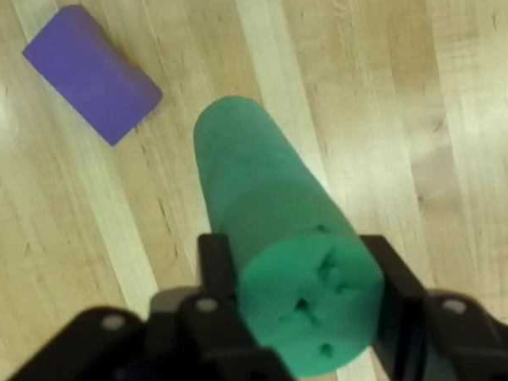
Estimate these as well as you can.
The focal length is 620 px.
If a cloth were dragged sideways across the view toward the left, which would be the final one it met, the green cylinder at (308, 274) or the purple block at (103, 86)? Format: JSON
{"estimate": "the purple block"}
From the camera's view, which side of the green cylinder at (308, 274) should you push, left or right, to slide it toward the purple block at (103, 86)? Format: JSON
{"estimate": "right"}
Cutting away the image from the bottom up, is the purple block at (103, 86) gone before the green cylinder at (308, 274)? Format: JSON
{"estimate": "no"}
